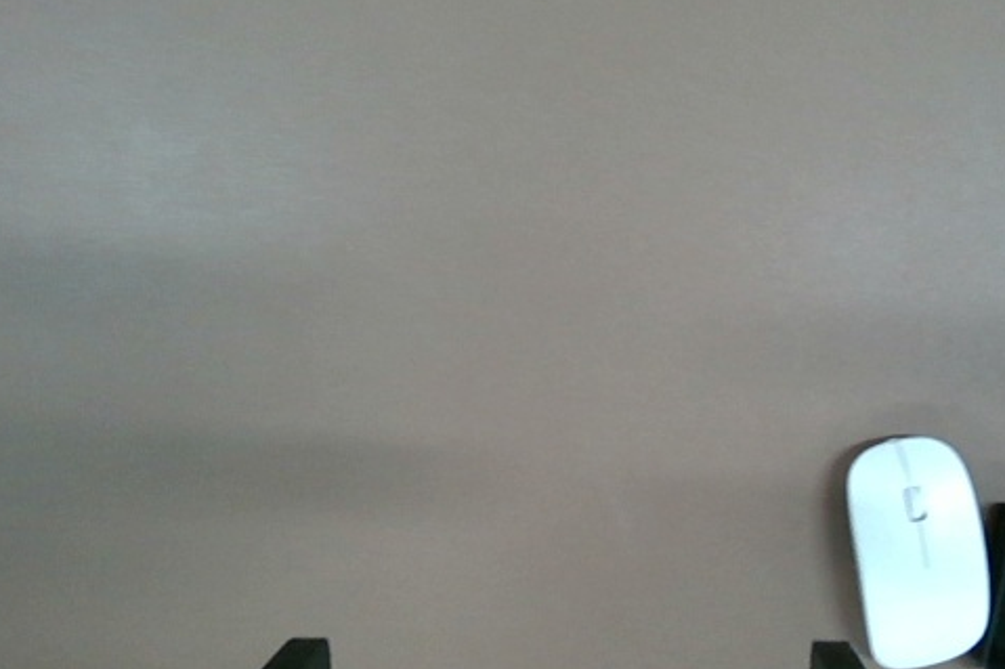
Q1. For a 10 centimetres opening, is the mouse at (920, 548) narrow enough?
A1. yes

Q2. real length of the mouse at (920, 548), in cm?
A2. 10.7 centimetres or so.

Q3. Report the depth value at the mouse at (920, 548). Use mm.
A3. Its depth is about 363 millimetres.

